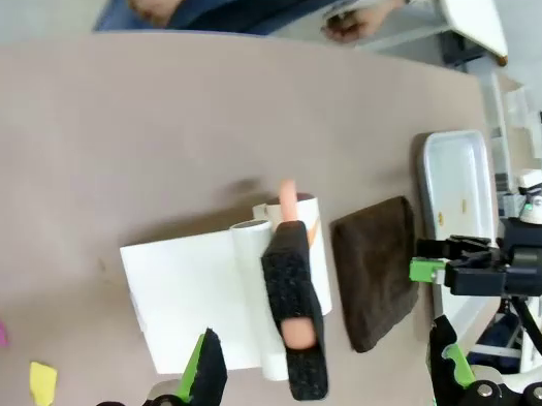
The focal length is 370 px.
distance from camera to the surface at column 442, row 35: 308.0 cm.
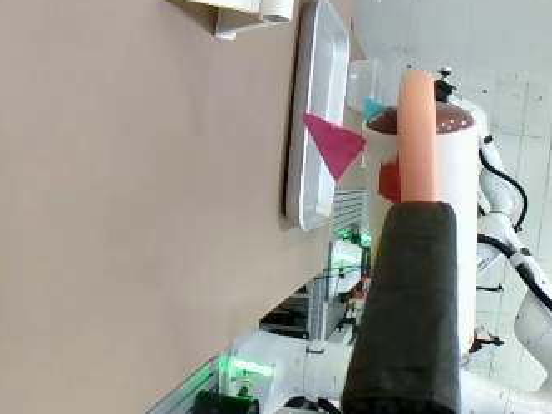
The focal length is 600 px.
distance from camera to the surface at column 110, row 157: 41.0 cm.
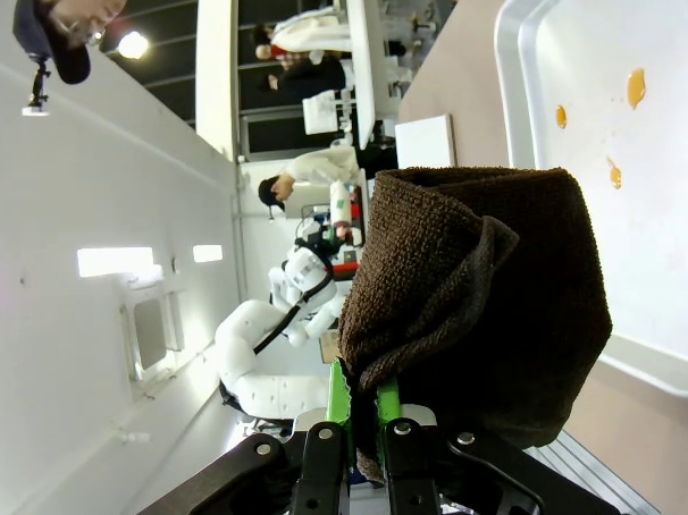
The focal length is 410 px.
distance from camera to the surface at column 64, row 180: 209.2 cm.
